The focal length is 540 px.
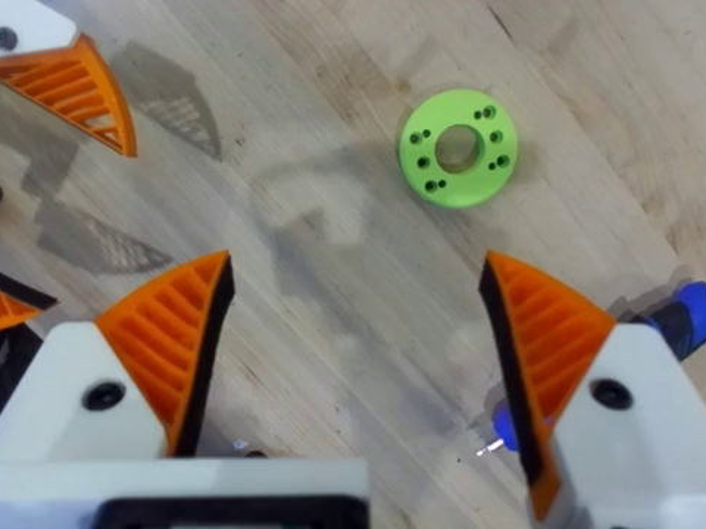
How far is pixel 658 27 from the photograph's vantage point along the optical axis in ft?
1.375

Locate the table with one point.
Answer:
(353, 353)

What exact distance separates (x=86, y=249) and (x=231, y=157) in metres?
0.145

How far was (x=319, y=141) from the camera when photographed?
16.98 inches

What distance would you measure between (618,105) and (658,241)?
119 millimetres

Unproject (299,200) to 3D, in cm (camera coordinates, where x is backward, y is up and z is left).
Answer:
(-44.0, 5.3, 4.4)

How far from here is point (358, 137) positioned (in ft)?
1.414

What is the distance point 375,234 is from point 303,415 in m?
0.174

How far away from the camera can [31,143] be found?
42.7 centimetres

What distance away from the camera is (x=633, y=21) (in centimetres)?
41.8

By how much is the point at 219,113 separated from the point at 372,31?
0.136 m

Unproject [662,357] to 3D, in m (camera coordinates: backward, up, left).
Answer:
(-0.133, -0.023, -0.076)

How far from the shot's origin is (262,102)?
42.4 centimetres

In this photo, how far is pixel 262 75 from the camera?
0.420 meters

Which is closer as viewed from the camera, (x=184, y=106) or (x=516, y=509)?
(x=184, y=106)

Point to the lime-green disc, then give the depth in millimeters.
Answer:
(458, 147), 432 millimeters

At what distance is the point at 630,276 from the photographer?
459 mm

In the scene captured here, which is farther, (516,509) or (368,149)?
(516,509)
